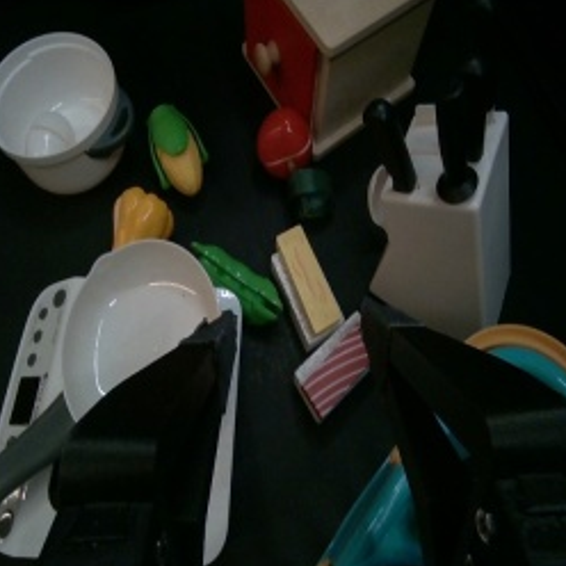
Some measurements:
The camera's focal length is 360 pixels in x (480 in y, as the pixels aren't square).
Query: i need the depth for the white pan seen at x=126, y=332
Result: 26.9 centimeters.
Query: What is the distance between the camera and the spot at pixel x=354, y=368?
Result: 28.5 centimeters.
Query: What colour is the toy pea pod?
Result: The toy pea pod is green.
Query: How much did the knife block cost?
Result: The photo can't show that.
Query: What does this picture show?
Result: A gripper's dark fingers reach over a black surface scattered with toy kitchen items, including a pan, a pot, a knife block and play food.
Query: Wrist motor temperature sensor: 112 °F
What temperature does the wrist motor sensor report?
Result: 112 °F
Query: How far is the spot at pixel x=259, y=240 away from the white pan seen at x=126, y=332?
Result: 13.5 centimeters.
